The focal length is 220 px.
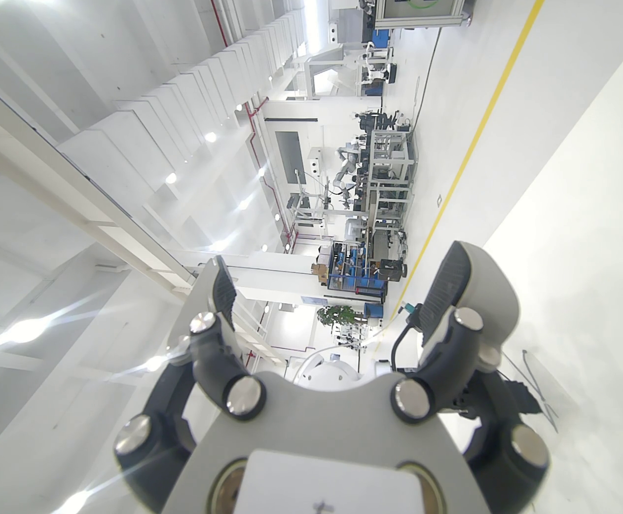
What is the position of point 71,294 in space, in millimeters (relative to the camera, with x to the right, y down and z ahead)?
(-4855, 722, 5013)

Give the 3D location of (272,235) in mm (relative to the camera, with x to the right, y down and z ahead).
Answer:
(-1403, -845, 8355)

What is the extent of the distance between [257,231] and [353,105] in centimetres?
547.1

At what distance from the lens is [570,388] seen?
241 mm

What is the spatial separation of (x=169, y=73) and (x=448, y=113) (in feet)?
18.988

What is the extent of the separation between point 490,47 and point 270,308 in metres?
8.739

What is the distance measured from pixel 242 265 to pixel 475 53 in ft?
21.010

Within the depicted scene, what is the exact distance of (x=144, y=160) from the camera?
4.236 metres

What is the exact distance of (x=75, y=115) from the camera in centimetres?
372.1

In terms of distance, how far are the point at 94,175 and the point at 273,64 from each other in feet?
18.229

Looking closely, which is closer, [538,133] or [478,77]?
[538,133]

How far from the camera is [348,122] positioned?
7.227 m

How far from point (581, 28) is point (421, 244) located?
2513 millimetres

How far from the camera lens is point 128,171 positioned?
4.066 m

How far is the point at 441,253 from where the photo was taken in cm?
237.4

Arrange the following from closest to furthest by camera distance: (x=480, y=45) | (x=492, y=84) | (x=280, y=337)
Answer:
(x=492, y=84) < (x=480, y=45) < (x=280, y=337)

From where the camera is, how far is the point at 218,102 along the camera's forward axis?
5094mm

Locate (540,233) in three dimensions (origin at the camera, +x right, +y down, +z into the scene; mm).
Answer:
(332, -34, 287)

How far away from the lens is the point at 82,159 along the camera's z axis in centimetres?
347.3

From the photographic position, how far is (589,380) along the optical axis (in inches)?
8.70

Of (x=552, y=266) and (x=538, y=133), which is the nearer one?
(x=552, y=266)

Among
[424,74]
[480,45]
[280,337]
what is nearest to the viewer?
[480,45]

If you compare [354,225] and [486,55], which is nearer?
[486,55]
